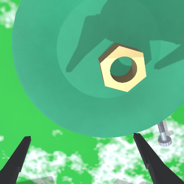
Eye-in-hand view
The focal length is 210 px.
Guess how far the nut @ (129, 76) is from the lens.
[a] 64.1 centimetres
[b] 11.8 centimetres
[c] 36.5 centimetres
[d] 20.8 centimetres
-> d
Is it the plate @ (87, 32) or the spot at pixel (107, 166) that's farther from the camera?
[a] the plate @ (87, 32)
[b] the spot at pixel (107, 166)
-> b
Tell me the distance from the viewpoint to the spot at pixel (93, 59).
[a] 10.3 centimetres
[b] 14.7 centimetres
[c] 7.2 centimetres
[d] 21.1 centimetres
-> d
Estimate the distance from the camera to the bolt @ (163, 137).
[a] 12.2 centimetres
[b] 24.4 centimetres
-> b
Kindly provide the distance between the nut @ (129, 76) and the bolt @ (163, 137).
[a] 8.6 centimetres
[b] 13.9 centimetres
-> a
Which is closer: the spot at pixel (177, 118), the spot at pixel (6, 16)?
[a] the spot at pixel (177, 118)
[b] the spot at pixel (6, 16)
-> b
